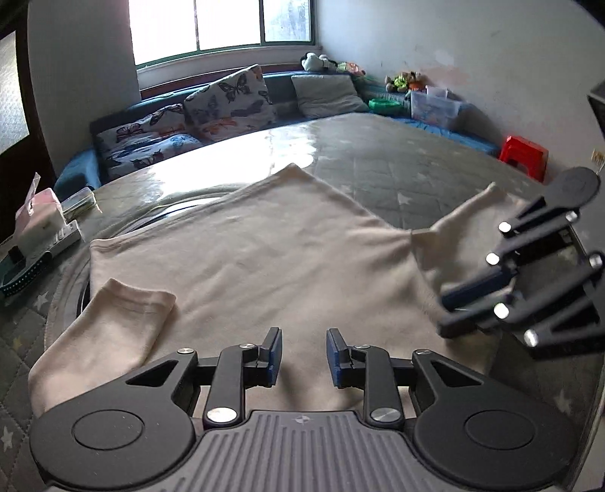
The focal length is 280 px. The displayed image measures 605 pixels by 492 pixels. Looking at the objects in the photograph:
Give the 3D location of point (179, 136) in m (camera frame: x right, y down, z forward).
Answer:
(-0.775, -0.807, 1.491)

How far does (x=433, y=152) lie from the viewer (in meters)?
0.455

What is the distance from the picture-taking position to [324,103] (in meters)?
2.016

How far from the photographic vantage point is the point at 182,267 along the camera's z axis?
9.42 inches

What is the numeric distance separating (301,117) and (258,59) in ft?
3.586

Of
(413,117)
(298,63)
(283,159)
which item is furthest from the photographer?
(298,63)

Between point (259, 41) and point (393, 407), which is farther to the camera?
point (259, 41)

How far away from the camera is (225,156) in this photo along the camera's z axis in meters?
0.455

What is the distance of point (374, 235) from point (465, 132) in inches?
83.92

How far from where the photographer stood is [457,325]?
149 mm

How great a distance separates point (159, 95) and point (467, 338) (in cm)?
241.1

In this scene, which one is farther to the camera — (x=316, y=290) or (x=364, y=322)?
(x=316, y=290)

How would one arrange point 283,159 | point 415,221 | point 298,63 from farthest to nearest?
point 298,63 > point 283,159 > point 415,221

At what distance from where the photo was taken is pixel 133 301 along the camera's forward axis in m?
0.202

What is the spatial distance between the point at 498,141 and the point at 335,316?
2.240m

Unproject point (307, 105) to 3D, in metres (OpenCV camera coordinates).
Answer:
(0.028, -1.289, 2.002)

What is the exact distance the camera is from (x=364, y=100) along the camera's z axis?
7.236 ft

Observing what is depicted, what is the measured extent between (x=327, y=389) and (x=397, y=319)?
70 millimetres

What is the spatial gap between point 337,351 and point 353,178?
11.91 inches

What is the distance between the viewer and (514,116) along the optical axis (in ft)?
4.518

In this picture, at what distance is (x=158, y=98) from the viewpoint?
1.468 metres

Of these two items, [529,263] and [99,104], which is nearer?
[529,263]

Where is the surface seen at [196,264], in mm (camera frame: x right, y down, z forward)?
(-97, -1, 241)
